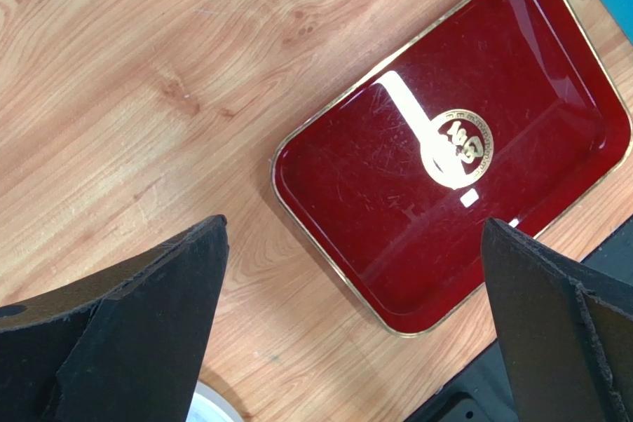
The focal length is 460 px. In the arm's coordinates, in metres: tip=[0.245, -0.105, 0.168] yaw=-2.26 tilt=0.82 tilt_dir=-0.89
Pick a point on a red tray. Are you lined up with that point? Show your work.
Red tray: pixel (533, 96)
Going straight down, the gripper lands at: (305, 184)
Gap right in the picture ≈ 0.167 m
Gap up in the picture ≈ 0.064 m
Picture right, in the arm's axes = (cos(yaw), sin(yaw)) = (cos(-2.26), sin(-2.26)) = (-0.636, -0.772)
Picture up, in the arm's axes = (-sin(yaw), cos(yaw)) = (0.772, -0.636)
Move = gap right × picture right + gap up × picture up = 0.167 × (-0.636, -0.772) + 0.064 × (0.772, -0.636) = (-0.057, -0.170) m
New position = tip + move = (0.245, -0.105) + (-0.057, -0.170) = (0.188, -0.275) m
Length of the move = √((-0.057)² + (-0.170)²) = 0.179 m
Lined up (within 0.02 m)? 0.179 ≥ 0.02, so no
